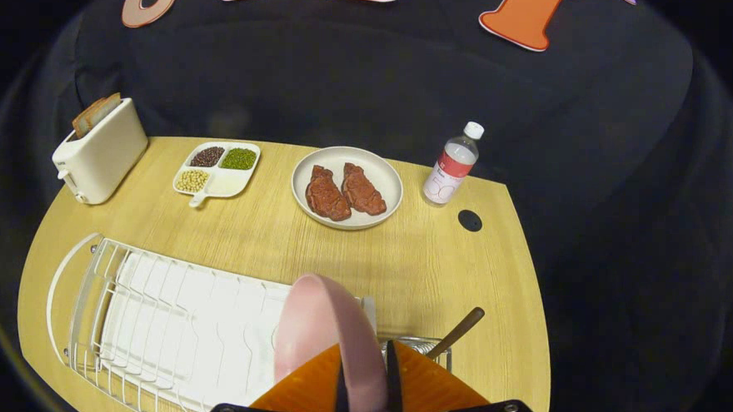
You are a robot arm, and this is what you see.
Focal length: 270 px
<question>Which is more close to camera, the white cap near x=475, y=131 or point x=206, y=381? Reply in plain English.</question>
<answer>Pretty sure it's point x=206, y=381.</answer>
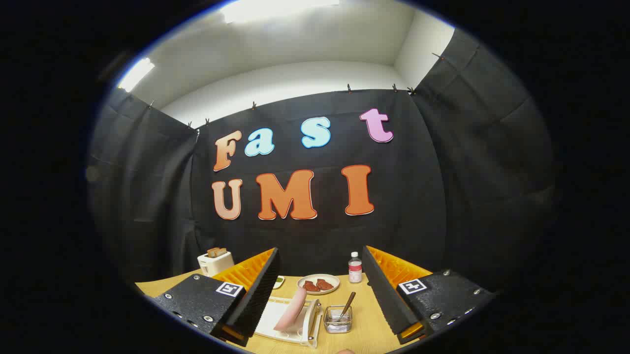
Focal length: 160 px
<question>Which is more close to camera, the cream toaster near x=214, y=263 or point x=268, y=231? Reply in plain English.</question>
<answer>Pretty sure it's the cream toaster near x=214, y=263.</answer>
